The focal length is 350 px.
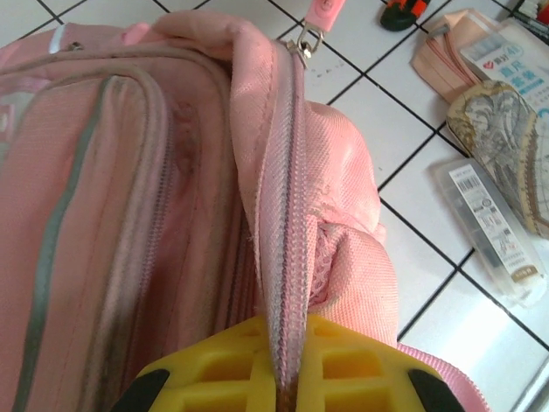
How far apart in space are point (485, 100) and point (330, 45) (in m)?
0.175

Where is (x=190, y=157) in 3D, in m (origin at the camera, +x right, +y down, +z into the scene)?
(-0.036, -0.020, 0.147)

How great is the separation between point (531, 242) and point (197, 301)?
31.4 cm

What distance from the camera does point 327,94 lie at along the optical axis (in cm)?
37.1

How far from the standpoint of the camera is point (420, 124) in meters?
0.360

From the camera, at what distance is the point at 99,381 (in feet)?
0.370

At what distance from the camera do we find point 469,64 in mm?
359

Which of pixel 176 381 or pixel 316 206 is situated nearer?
pixel 176 381

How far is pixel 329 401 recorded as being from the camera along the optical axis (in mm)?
56

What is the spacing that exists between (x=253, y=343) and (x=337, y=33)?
1.327ft

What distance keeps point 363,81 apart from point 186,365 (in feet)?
1.217

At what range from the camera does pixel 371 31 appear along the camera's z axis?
0.401 metres

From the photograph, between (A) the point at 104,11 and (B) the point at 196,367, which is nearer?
(B) the point at 196,367

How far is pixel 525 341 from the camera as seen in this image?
291 millimetres

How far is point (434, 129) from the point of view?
14.09 inches

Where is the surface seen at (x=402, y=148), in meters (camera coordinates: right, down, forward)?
(0.130, -0.059, 0.351)

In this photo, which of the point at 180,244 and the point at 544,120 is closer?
the point at 180,244

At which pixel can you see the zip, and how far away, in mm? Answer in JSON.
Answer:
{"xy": [290, 214], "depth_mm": 79}
